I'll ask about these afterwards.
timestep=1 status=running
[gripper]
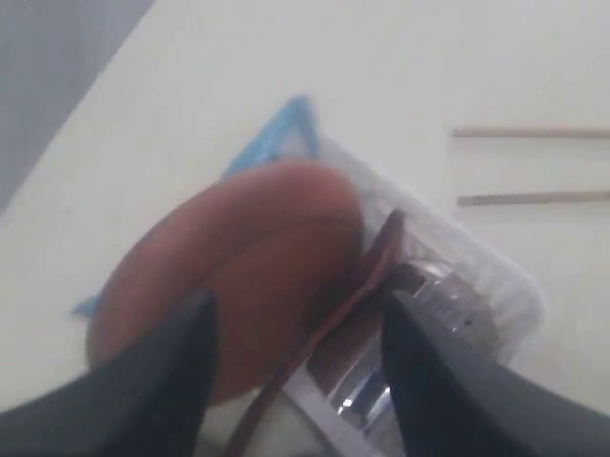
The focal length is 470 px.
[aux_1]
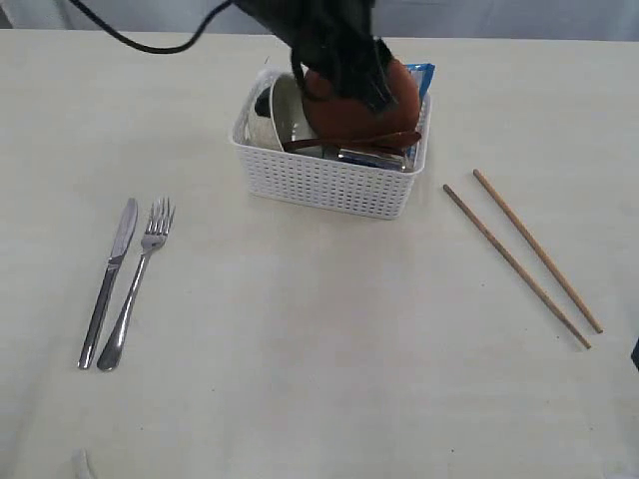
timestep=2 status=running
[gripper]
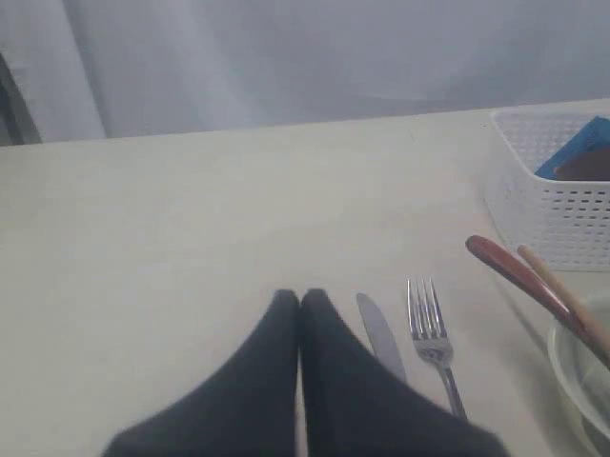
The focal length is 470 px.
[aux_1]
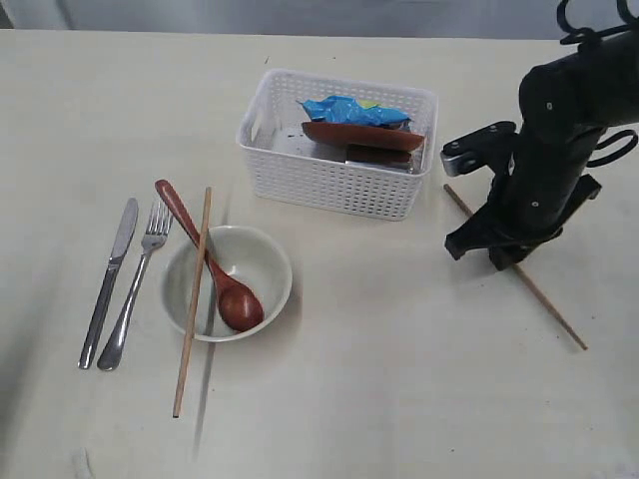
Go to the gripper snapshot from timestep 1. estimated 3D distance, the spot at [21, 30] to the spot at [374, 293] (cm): 41.1
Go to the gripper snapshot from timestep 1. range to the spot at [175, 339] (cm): 8.8
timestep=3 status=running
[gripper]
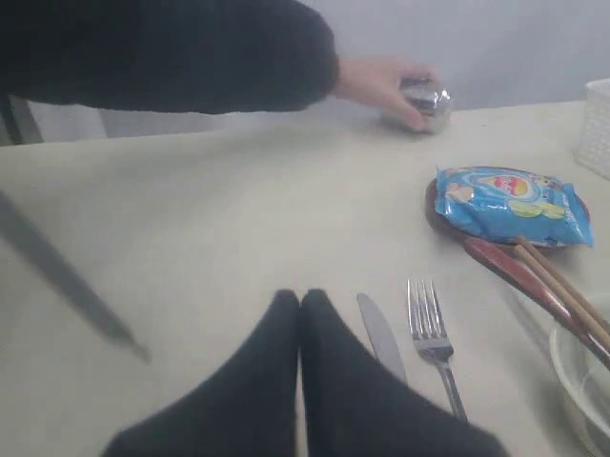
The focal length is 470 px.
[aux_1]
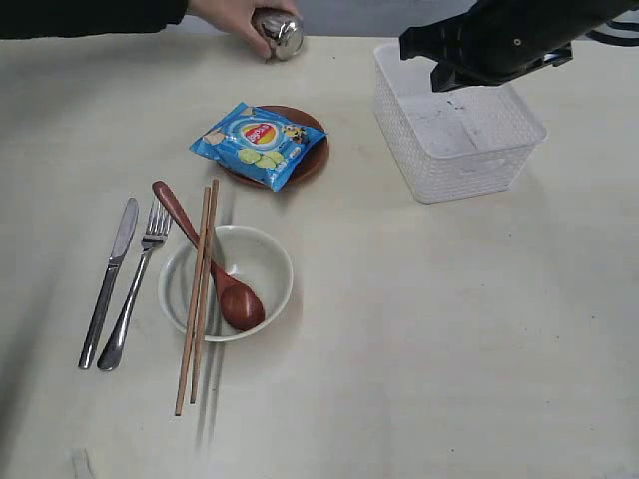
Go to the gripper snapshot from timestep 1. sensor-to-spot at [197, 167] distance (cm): 39.6
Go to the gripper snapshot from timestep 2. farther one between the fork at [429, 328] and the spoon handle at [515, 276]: fork
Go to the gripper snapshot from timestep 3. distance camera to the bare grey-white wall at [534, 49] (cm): 81.8
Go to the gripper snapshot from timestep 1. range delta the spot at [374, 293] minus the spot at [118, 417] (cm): 16.3
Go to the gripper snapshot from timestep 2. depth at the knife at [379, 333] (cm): 35.2
